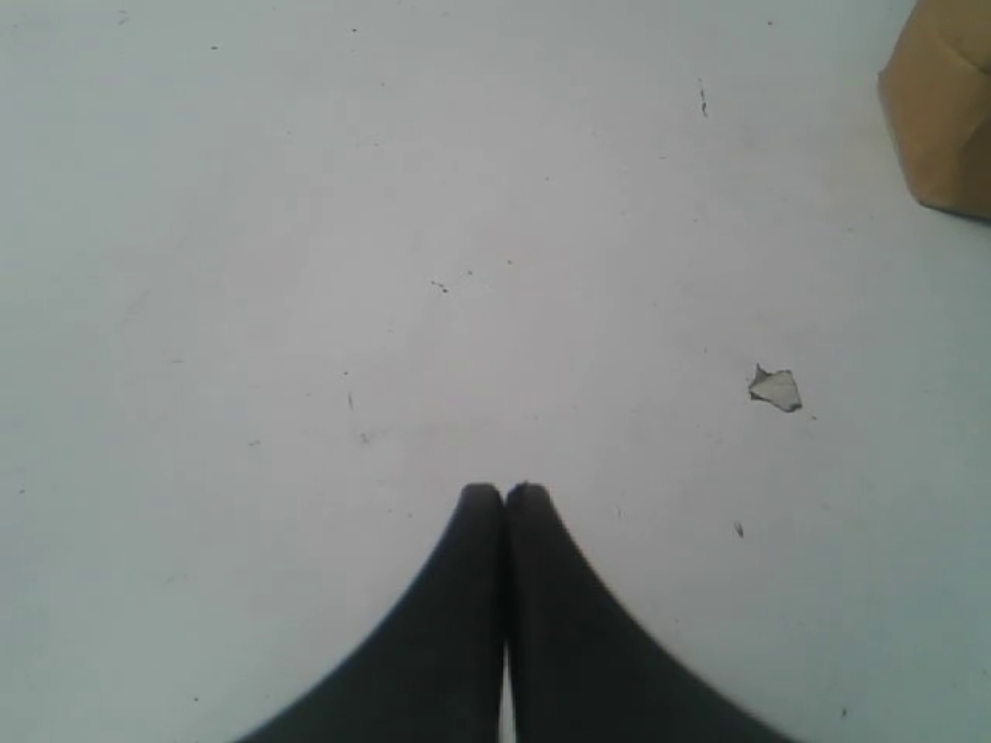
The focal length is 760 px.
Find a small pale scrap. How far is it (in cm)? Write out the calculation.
Pixel: (776, 387)
Edge pixels: (753, 379), (800, 396)
Size in the image = sqrt((800 - 753)^2 + (396 - 379)^2) = 50 px
Physical size ≈ 1.8 cm
Distance = focal length * physical size / size in the image = 760 * 1.8 / 50 = 27.4 cm
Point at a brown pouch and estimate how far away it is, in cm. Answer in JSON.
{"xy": [937, 73], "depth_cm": 38.8}
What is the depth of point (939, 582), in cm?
25.0
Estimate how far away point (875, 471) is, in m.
0.278
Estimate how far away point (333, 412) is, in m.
0.260
